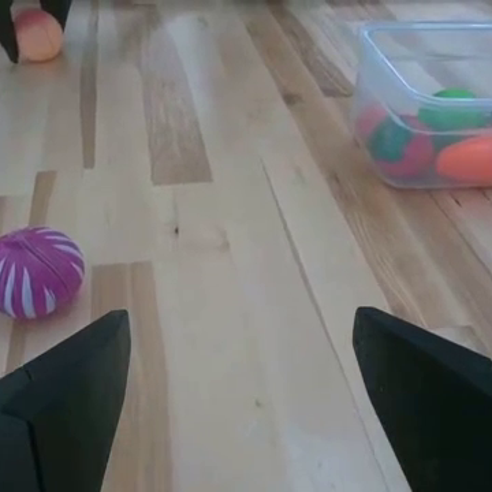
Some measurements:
left/right distance from the fingertips to the small peach fruit at (40, 33)
[inches]
=> left 6.7 in
how far forward along the tool axis is the small peach fruit at (40, 33) relative to the finger tips
[inches]
=> 15.4 in
